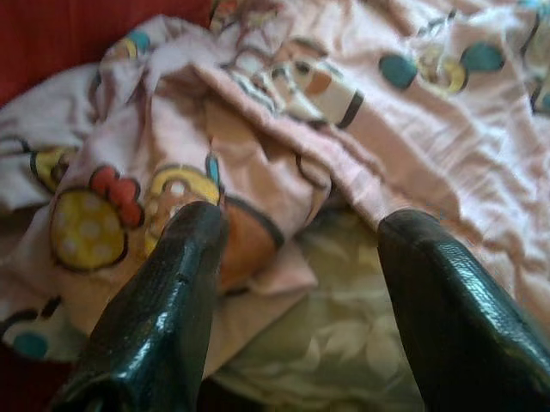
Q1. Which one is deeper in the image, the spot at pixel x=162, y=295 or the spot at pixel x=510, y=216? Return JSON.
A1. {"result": "spot at pixel x=510, y=216"}

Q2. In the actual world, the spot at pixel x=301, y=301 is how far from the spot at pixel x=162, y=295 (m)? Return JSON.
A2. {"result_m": 0.252}

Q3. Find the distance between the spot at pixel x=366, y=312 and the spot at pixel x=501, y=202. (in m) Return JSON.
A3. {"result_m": 0.166}

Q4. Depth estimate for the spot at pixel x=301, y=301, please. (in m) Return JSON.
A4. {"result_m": 0.299}

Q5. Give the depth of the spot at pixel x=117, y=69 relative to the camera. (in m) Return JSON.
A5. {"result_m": 0.360}

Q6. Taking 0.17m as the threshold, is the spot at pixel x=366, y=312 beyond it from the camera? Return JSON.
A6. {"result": true}

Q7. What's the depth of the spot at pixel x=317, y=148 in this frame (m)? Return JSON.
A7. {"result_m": 0.294}

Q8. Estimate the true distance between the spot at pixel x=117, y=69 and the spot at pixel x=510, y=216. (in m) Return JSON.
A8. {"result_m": 0.413}

